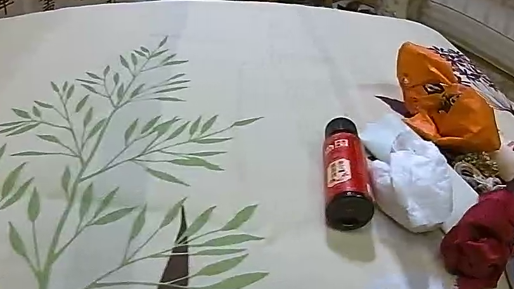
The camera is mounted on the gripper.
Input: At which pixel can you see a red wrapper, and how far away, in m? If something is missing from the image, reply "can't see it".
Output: (483, 239), 0.15 m
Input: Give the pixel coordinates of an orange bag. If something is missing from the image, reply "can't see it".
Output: (445, 106)
